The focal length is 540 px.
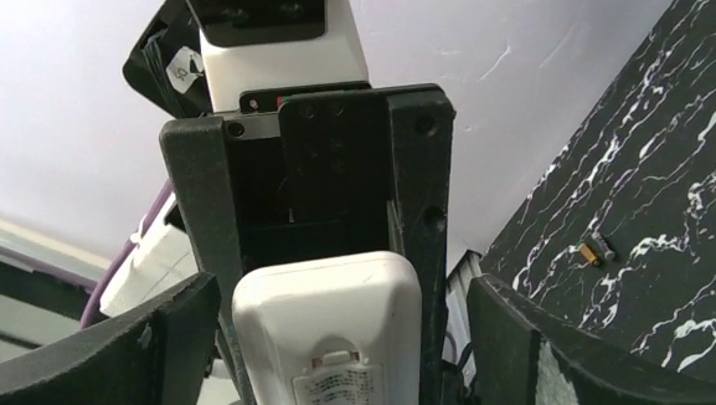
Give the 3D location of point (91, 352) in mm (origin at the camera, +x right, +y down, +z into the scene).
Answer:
(-43, 24, 87)

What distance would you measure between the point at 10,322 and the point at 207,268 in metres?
3.446

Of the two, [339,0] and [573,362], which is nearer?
[573,362]

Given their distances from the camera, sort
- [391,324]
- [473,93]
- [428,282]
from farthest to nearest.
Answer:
[473,93] > [428,282] > [391,324]

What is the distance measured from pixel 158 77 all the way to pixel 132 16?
49.1cm

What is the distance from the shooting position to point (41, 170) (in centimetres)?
77.7

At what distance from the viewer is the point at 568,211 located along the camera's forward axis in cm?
67.5

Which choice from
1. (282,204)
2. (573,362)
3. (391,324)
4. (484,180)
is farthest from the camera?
(484,180)

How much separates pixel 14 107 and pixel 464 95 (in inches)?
24.06

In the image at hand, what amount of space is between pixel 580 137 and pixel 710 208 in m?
0.264

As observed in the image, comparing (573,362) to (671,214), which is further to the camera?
(671,214)

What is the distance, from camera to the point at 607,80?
2.363 ft

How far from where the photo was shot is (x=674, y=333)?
456 mm

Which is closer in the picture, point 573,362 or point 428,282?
point 573,362

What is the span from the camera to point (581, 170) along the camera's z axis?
688mm

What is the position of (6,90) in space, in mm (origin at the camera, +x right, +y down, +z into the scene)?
(-467, -149, 724)

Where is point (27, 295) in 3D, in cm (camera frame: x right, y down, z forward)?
(-56.9, 16.0, 92.6)

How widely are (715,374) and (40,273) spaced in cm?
92.1

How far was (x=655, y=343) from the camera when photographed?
0.469 metres

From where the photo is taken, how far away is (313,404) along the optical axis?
0.491ft

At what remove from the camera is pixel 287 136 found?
0.195 m

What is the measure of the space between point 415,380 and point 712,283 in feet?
1.319

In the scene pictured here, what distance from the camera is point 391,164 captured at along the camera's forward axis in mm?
192
